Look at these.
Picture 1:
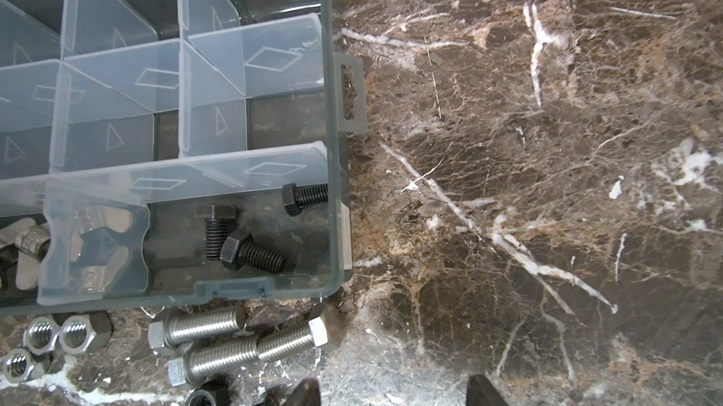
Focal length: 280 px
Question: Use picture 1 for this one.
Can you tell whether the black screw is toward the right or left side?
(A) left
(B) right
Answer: (A)

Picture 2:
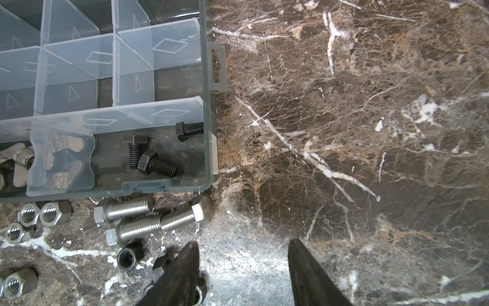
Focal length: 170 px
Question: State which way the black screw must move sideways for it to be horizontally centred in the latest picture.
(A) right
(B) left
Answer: (A)

